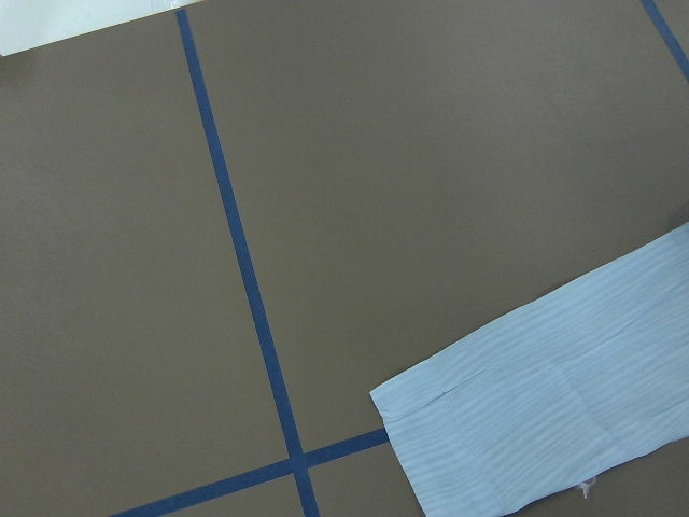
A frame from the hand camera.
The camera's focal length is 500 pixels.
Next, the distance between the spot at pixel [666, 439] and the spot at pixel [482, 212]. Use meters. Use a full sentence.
Taking depth into account, the spot at pixel [666, 439] and the spot at pixel [482, 212] are 0.202 m apart.

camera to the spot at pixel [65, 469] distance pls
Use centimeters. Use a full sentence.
The spot at pixel [65, 469] has a depth from the camera of 34.5 cm.

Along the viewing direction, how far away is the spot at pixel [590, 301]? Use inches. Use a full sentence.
The spot at pixel [590, 301] lies at roughly 14.5 in from the camera.

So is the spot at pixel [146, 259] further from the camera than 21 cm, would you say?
Yes.

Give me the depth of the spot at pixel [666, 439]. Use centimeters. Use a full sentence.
Along the camera's viewing axis, the spot at pixel [666, 439] is 34.2 cm out.

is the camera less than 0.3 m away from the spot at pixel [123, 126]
No.

